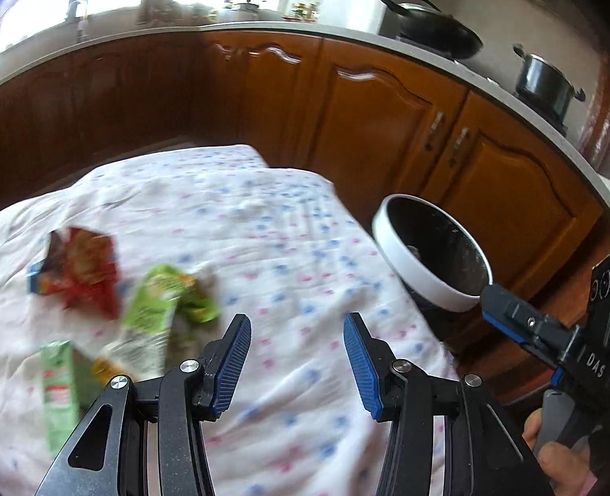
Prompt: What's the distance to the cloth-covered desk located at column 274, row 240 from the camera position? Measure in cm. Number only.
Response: 27.0

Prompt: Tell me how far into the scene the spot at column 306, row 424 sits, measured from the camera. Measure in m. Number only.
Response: 0.149

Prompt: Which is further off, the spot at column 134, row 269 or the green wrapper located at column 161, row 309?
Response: spot at column 134, row 269

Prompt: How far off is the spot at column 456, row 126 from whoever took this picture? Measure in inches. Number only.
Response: 18.3

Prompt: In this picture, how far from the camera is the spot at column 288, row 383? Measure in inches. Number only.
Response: 6.7

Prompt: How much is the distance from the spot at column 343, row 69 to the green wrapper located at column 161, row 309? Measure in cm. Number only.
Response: 73.8

